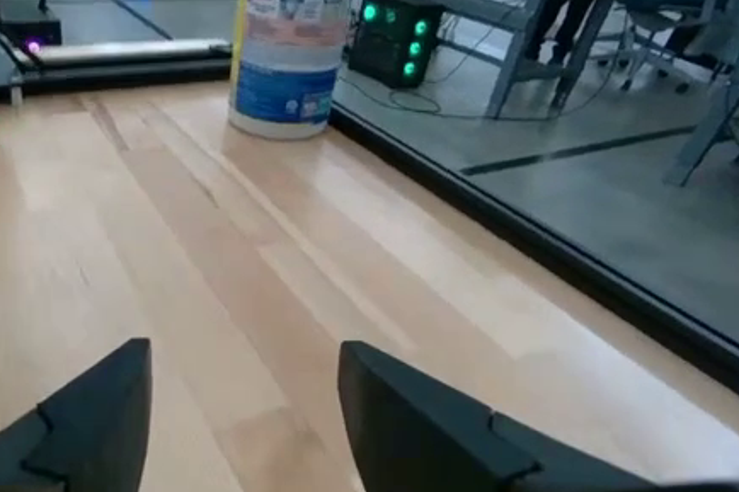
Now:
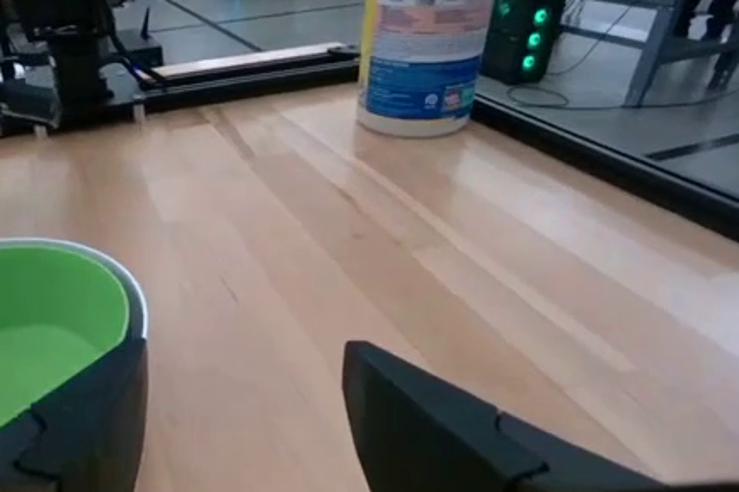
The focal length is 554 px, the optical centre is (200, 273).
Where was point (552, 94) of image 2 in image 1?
[427, 100]
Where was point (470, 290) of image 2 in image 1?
[302, 284]
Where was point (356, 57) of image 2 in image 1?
[230, 58]
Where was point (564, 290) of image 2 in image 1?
[379, 285]
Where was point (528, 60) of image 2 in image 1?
[409, 67]
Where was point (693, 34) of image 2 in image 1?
[542, 58]
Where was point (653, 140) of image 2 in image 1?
[504, 149]
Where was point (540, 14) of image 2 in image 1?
[420, 25]
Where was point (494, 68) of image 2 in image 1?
[379, 72]
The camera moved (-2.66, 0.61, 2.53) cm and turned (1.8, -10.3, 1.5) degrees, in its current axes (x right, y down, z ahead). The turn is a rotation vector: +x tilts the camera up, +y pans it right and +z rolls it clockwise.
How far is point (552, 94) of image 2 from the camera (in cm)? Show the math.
Match in image 1: (427, 100)
Lens distortion: small
Corrected for the turn = (427, 100) rotated by (-1.8, 10.3, -1.5) degrees = (546, 96)
Parallax in x = 546 − 552 = -6 px, too small to triangulate
Depth by eye ≈ 306.0 cm
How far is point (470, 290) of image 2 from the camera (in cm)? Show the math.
Match in image 1: (302, 284)
Lens distortion: small
Corrected for the turn = (302, 284) rotated by (-1.8, 10.3, -1.5) degrees = (410, 298)
Parallax in x = 410 − 470 = -60 px
Pixels from centre = 410 − 200 = 210 px
Depth = (focal length × move right − pixels from centre × move ahead) / parallax = (554 × (-2.66) − 210 × 2.53) / (-60) = (-1473.64 − 531.3) / (-60) = -2004.94 / (-60) = 33.4 cm
